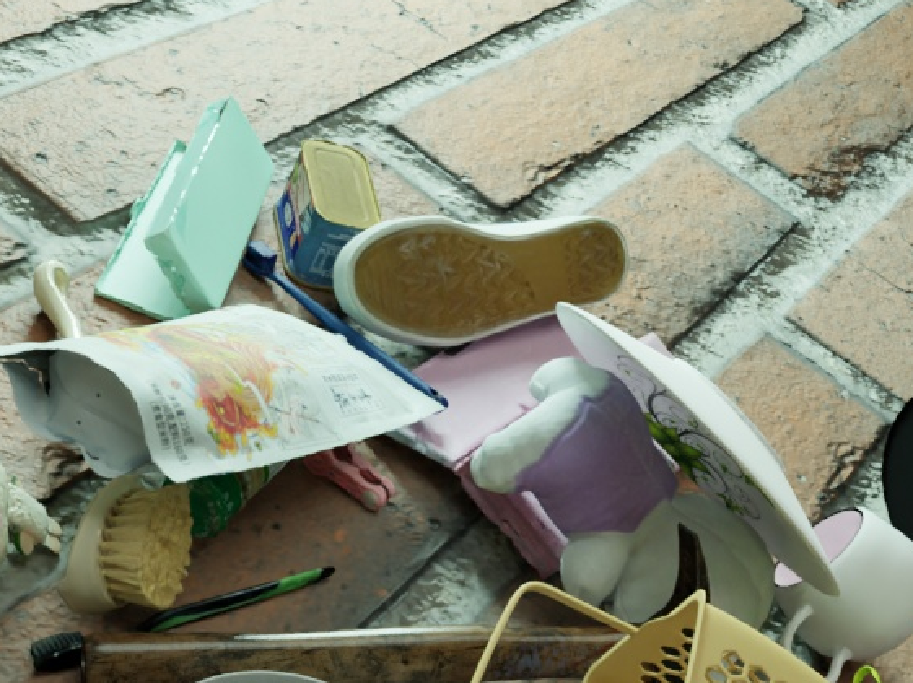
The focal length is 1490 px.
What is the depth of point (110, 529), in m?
0.794
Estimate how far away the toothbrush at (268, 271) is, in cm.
96.5
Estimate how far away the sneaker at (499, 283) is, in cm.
104.0
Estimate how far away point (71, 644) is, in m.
0.776
